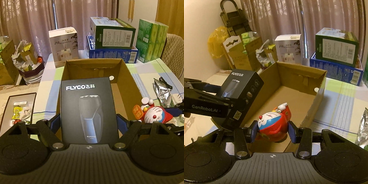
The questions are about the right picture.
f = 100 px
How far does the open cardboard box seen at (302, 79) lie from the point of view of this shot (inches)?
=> Approximately 15.9 inches
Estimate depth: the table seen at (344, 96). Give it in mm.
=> Approximately 391 millimeters
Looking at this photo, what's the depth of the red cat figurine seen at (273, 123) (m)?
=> Approximately 0.120 meters
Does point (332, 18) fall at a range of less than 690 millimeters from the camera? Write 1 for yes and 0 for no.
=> 0
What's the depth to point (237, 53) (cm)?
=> Approximately 113.5 centimeters
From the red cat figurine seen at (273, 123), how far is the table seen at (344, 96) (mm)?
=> Approximately 403 millimeters
